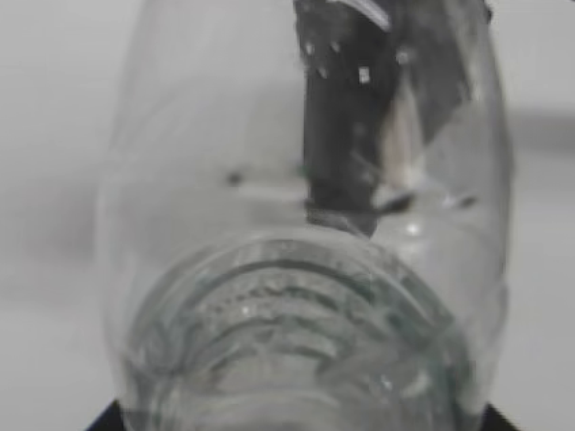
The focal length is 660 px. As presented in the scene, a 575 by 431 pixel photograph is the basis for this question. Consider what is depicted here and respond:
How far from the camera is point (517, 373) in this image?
215mm

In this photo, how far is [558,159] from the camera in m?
0.341

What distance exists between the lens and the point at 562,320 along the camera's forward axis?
0.240 m

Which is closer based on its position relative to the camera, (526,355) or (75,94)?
(526,355)

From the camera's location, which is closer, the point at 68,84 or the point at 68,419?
the point at 68,419

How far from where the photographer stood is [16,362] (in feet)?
0.669

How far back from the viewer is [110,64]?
1.272 ft

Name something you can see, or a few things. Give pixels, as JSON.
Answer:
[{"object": "bottle", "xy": [303, 267]}]

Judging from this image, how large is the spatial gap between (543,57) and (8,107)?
33.9 cm

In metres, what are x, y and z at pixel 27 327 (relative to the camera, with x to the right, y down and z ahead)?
(-0.085, 0.037, 0.217)

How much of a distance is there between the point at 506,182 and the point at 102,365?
0.682 ft

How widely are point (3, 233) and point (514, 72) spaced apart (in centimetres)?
32.1

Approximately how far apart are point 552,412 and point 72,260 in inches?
6.80

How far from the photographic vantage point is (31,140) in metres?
0.310

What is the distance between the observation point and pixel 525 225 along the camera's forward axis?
0.286m

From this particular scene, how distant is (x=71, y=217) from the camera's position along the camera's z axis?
0.882 feet

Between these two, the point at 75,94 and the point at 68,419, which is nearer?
the point at 68,419

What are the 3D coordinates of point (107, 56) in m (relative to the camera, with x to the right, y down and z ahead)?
(-0.106, -0.094, 0.397)
